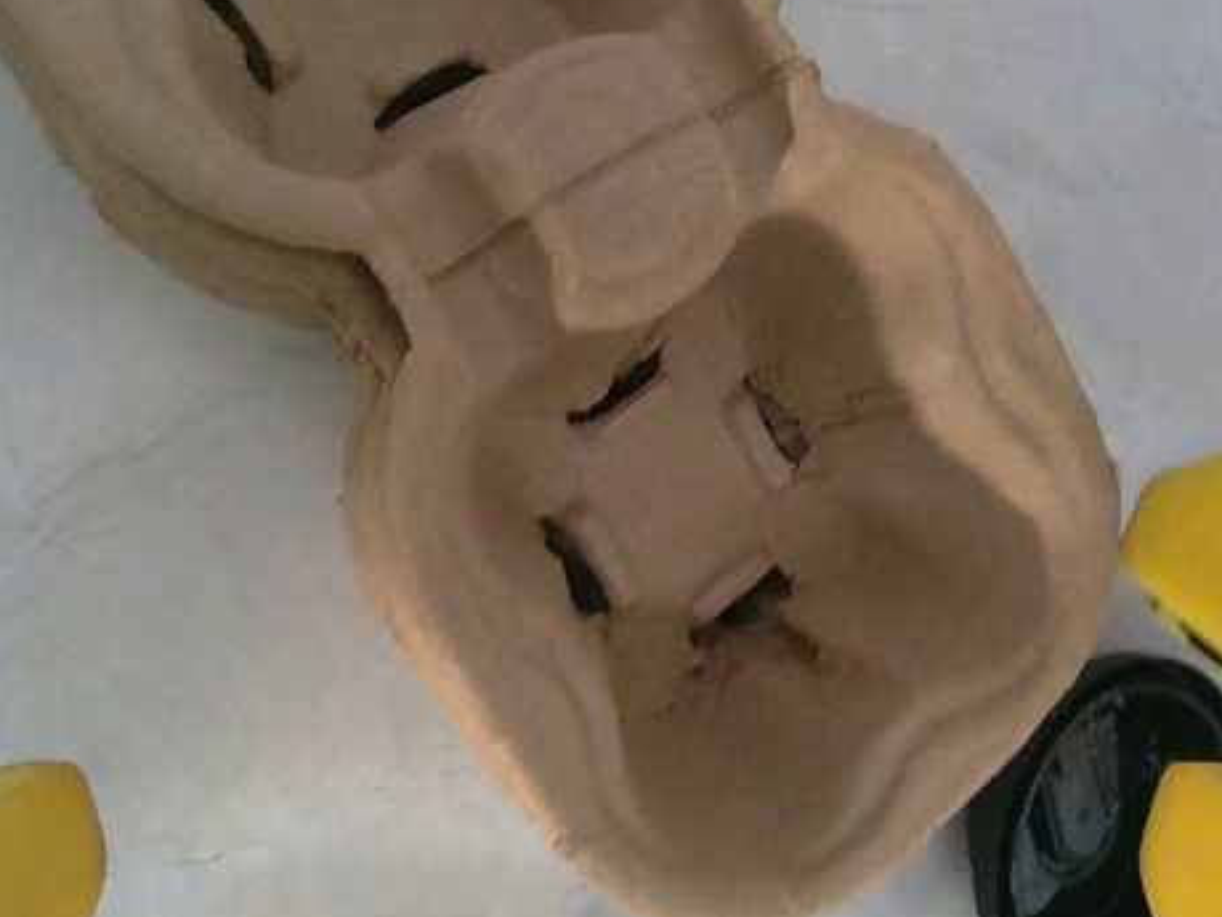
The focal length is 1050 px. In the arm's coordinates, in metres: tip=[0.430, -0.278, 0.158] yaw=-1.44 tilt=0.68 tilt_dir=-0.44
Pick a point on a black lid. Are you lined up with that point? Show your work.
Black lid: pixel (1058, 822)
Spot straight below the gripper: (492, 744)
Gap right in the image ≈ 0.174 m
Gap up in the image ≈ -0.048 m
Image right, in the arm's axes = (cos(yaw), sin(yaw)) = (cos(-1.44), sin(-1.44)) = (0.130, -0.991)
Image up, in the arm's axes = (-sin(yaw), cos(yaw)) = (0.991, 0.130)
Move = gap right × image right + gap up × image up = 0.174 × (0.130, -0.991) + (-0.048) × (0.991, 0.130) = (-0.025, -0.179) m
Goal = tip + move = (0.430, -0.278) + (-0.025, -0.179) = (0.405, -0.457) m
Distance to move = √((-0.025)² + (-0.179)²) = 0.181 m
Lined up (within 0.02 m)? 0.181 ≥ 0.02, so no
